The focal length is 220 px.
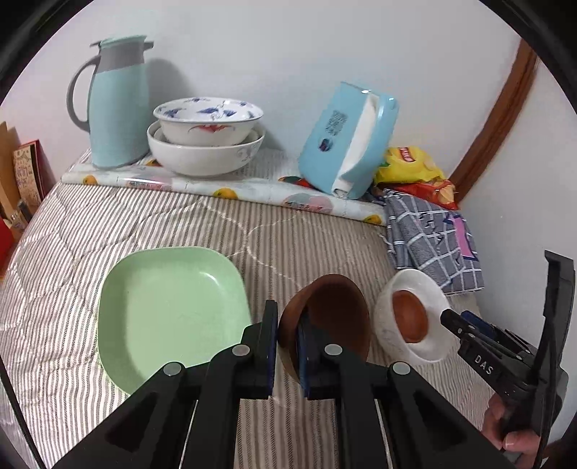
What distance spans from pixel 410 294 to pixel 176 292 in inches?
10.92

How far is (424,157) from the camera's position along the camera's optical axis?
1.280ft

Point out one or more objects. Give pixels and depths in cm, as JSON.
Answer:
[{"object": "dark brown bowl", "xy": [335, 310], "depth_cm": 13.9}, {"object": "green plate", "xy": [169, 310], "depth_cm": 19.0}]

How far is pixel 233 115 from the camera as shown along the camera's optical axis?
0.35 metres

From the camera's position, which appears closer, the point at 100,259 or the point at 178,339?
the point at 178,339

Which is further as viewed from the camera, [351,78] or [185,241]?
[351,78]

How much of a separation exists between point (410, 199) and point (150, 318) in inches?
16.38

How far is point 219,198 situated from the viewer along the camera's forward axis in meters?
0.31

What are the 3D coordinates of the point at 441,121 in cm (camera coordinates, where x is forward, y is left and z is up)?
(38.3, -39.6, 32.7)

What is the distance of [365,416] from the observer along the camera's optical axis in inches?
1.83

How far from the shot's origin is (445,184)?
0.37 m

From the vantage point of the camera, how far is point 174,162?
25.8 centimetres

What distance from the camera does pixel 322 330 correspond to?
0.305ft

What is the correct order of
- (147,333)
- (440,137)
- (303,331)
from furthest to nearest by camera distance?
(440,137) → (147,333) → (303,331)

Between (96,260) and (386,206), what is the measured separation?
442mm

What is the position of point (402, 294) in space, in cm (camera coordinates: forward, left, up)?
(25.0, -15.0, -5.5)

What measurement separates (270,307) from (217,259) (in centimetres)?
11.5

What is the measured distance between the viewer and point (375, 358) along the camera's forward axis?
0.23 meters
